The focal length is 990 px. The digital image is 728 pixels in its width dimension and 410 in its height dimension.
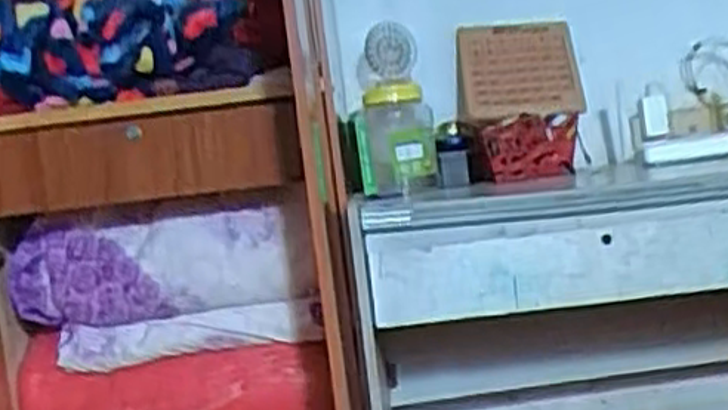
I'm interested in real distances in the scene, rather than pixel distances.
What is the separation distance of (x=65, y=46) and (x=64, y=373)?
55.1 cm

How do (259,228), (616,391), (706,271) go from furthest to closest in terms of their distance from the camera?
(616,391)
(259,228)
(706,271)

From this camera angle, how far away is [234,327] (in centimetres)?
163.4

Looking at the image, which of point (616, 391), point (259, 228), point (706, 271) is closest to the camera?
point (706, 271)

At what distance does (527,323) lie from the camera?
1629 mm

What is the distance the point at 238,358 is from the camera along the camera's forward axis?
162.5 cm

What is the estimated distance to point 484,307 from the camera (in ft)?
4.902

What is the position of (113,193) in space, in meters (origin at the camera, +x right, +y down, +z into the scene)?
(-0.407, -0.019, 1.630)

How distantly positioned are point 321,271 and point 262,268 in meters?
0.097

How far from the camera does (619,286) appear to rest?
146.6 centimetres

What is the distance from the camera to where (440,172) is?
2.070m

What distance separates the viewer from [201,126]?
153.8 cm

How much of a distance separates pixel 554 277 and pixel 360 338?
381mm

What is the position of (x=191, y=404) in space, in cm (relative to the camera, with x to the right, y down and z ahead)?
(-28.4, 32.9, 163.1)

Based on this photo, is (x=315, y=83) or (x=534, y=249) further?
(x=315, y=83)

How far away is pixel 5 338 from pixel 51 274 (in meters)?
0.149

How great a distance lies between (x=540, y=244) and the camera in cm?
148.7

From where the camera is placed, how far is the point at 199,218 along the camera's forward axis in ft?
5.302

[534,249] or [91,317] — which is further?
[91,317]

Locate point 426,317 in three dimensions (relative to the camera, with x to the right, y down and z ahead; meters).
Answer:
(0.098, 0.175, 1.521)

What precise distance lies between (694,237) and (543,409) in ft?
2.361

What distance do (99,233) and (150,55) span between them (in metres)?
0.341
